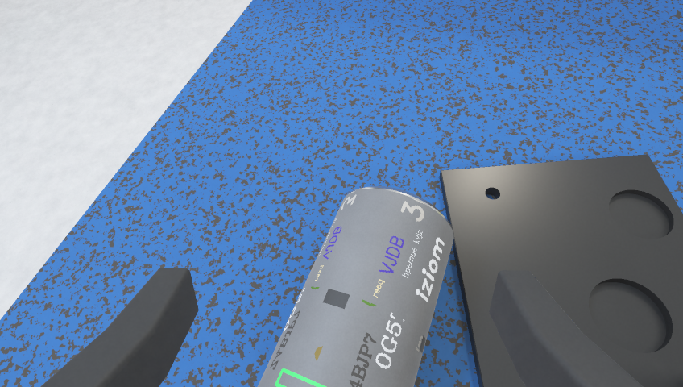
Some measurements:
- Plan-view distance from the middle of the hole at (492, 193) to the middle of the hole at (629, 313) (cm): 9.6
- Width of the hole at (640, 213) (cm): 3.4
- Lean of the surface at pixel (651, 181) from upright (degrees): 90
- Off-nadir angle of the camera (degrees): 34
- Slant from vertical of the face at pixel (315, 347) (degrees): 75
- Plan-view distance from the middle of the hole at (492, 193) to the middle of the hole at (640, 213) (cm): 8.5
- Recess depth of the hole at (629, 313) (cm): 0.6
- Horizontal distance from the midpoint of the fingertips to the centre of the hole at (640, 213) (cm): 18.9
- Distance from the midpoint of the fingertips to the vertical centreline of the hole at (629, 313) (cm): 14.0
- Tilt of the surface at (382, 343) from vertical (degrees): 60
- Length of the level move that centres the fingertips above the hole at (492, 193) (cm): 13.7
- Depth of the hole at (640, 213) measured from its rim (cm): 0.4
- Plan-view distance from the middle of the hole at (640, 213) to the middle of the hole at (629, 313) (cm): 6.6
